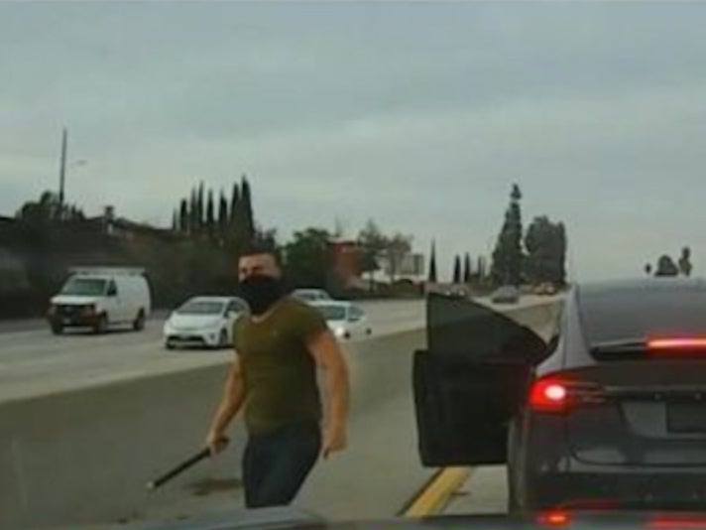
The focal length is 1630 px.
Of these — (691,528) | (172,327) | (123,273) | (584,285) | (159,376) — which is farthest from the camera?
(123,273)

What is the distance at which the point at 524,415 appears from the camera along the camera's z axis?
7898mm

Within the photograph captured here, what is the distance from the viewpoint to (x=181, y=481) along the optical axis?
11.2m

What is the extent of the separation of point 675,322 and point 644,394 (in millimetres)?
638

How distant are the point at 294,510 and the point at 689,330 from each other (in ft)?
14.5

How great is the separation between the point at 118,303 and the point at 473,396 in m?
44.4

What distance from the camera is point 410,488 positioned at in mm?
12023

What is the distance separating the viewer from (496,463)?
933 cm

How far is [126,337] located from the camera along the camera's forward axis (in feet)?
163

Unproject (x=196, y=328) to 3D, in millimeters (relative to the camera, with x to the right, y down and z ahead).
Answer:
(-4151, 1674, 43406)

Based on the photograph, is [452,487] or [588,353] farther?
[452,487]

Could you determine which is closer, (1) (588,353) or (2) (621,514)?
(2) (621,514)

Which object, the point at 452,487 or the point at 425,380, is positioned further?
the point at 452,487

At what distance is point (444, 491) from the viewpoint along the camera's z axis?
39.3 ft

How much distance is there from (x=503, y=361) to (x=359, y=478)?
3609 mm

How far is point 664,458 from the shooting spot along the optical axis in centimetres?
748

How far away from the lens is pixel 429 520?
3531 millimetres

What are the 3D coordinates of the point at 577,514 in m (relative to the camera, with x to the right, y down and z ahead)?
(0.49, 0.54, 3.56)

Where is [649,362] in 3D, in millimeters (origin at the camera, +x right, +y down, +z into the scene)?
(1388, 457, 7633)

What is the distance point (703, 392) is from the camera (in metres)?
7.51

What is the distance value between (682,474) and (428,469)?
5490 millimetres

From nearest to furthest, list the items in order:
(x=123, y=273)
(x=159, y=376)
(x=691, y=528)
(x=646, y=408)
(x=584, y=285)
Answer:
(x=691, y=528)
(x=646, y=408)
(x=584, y=285)
(x=159, y=376)
(x=123, y=273)

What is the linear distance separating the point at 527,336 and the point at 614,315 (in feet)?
4.40
